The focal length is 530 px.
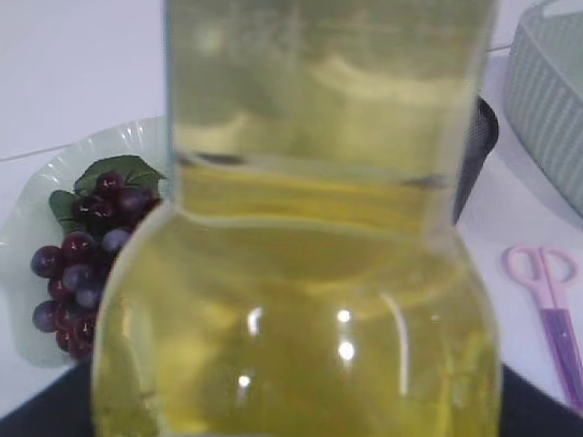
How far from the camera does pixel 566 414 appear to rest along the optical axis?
7.6 centimetres

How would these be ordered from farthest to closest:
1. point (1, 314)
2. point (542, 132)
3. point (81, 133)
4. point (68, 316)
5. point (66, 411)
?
point (81, 133) → point (542, 132) → point (1, 314) → point (68, 316) → point (66, 411)

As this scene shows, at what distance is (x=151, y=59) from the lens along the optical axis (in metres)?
0.538

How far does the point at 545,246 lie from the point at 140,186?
309mm

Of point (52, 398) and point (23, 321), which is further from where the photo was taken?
point (23, 321)

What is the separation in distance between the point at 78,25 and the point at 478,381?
600 millimetres

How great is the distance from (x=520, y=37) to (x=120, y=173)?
13.19 inches

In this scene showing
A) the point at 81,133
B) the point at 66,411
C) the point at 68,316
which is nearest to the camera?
the point at 66,411

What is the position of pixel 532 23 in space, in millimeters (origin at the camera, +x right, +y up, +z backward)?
(201, 164, -444)

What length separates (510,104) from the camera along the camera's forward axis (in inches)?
18.67

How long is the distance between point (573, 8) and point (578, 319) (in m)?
0.288

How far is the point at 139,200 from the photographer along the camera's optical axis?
14.44 inches

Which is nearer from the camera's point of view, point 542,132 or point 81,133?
point 542,132

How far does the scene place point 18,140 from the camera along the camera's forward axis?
1.543ft

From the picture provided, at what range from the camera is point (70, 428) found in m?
0.071

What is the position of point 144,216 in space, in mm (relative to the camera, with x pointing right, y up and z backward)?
(-102, 2, -365)

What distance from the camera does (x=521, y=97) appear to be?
1.476 ft

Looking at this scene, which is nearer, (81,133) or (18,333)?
(18,333)

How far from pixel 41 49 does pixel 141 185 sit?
272 mm

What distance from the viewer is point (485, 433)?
72mm

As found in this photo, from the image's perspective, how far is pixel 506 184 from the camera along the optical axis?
1.477 ft

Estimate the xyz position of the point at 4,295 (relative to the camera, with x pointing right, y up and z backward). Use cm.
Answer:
(-20.6, -5.5, -38.2)

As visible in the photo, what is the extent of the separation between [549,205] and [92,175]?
1.171 feet
